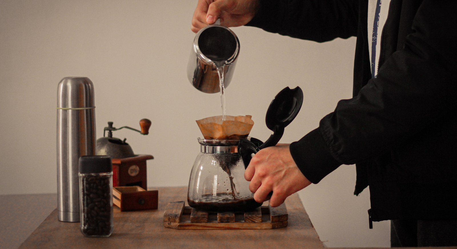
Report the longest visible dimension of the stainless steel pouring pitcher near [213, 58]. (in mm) 137 millimeters, roughly.
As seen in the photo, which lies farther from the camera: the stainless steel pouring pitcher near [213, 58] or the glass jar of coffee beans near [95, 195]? Looks like the stainless steel pouring pitcher.
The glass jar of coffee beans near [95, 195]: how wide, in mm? Approximately 53 millimeters.
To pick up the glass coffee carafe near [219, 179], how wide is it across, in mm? Best guess: 137 millimeters.
